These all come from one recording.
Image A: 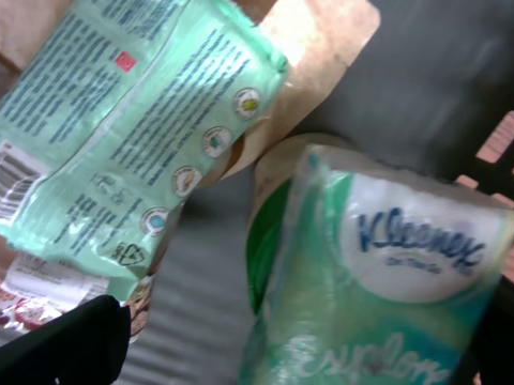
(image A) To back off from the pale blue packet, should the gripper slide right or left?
right
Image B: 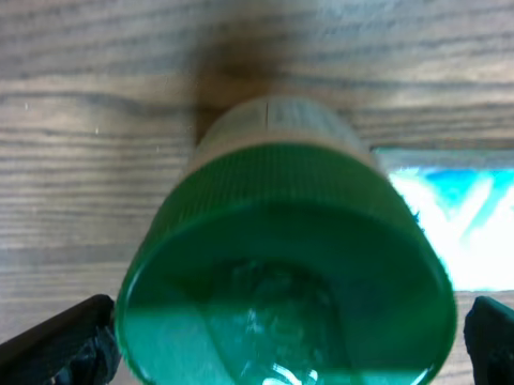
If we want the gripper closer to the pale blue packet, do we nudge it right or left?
right
